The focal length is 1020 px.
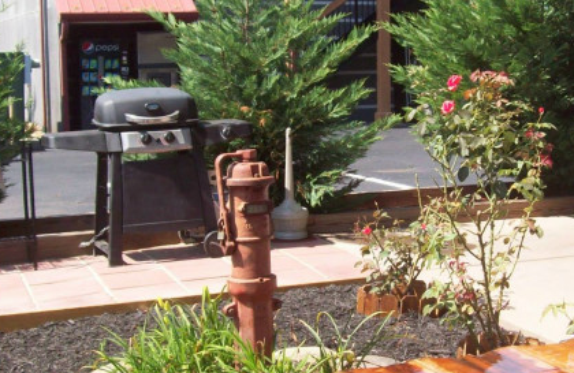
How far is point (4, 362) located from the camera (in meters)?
4.68

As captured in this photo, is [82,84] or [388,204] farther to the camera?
[82,84]

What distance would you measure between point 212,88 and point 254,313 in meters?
4.09

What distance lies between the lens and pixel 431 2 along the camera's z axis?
8528 mm

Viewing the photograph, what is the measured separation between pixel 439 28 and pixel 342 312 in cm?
389

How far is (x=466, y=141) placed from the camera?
14.5 feet

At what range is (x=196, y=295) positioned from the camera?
18.5ft

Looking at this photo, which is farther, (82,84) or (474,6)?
(82,84)

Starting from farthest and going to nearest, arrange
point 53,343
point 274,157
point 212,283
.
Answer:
point 274,157 → point 212,283 → point 53,343

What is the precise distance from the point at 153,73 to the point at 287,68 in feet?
38.0

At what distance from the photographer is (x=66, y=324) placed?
207 inches

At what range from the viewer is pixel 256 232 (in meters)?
3.77

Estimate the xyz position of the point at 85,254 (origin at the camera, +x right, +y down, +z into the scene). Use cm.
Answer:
(-136, 46, 707)

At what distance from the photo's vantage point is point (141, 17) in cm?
1731

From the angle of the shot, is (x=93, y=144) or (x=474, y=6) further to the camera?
(x=474, y=6)

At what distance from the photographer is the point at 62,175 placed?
1307 cm

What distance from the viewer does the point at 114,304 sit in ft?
18.0

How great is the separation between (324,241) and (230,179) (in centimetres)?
369

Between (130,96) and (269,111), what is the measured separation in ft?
4.10

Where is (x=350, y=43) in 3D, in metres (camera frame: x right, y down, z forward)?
(0.48, -1.09, 7.72)

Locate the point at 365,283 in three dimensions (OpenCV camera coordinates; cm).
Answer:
(44, 55, 578)

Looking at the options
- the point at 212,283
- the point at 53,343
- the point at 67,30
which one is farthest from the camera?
the point at 67,30

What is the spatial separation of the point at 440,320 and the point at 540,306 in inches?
28.6
